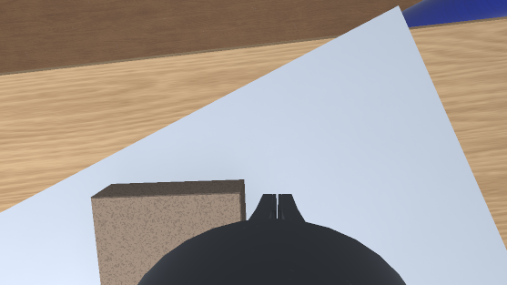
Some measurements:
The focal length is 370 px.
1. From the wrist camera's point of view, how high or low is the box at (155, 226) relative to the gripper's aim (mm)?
About 39 mm down.
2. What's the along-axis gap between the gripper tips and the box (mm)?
76 mm from the fingertips.
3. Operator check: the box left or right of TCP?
I'd say left.
